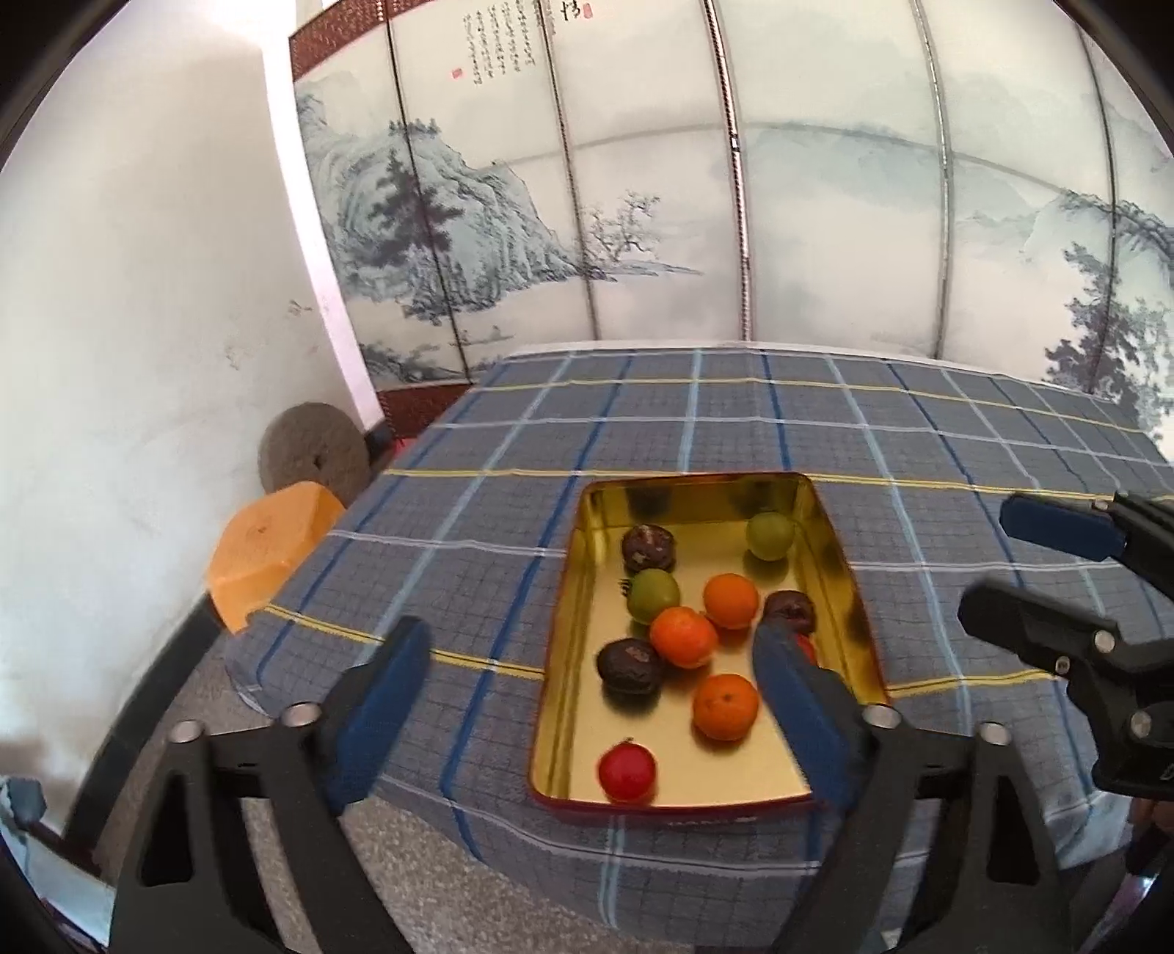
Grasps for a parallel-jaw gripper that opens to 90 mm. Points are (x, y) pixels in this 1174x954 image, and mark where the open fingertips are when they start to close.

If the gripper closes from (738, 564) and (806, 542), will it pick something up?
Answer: No

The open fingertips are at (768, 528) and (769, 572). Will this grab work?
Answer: Yes

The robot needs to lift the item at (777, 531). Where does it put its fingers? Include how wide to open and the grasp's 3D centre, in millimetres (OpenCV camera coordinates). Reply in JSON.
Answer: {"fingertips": [[740, 538], [782, 568]], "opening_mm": 44, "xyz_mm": [128, 41, 317]}

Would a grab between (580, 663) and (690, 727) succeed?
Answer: No

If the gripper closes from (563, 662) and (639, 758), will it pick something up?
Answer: No

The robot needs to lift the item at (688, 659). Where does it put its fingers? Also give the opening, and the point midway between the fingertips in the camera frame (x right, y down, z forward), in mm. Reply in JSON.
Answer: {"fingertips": [[636, 630], [678, 701]], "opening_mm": 57, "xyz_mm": [41, 100, 258]}

